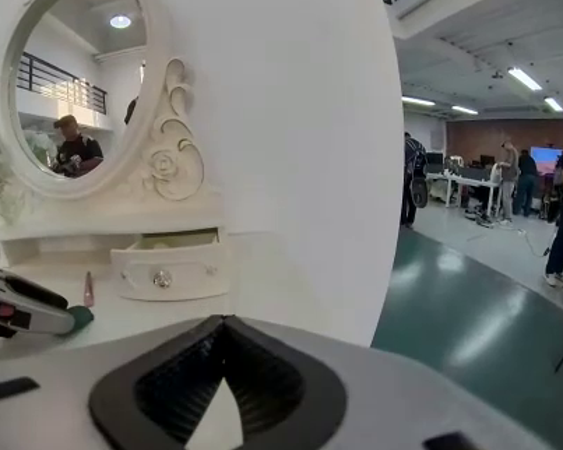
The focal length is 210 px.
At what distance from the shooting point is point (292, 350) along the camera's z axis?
0.077 meters

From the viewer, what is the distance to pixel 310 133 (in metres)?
0.502

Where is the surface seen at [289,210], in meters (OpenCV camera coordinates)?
(0.022, -0.037, 0.541)

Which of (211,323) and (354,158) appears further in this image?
(354,158)

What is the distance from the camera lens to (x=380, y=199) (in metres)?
0.624

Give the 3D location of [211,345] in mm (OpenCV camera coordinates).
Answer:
(-29, 56, 85)

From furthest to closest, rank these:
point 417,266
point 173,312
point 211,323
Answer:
point 417,266
point 173,312
point 211,323

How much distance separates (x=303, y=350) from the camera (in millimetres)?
78

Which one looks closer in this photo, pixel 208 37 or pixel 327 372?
pixel 327 372

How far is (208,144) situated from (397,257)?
245.6 cm

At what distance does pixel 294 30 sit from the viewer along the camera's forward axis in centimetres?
41.4

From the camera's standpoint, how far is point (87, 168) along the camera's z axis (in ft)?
1.132

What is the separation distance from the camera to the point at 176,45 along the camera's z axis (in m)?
0.338

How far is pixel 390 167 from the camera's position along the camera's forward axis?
1.988 ft

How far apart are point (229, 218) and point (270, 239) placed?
0.121 m

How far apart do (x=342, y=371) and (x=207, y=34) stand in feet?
1.929

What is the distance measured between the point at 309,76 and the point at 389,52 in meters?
0.306

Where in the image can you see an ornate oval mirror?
(84,87)
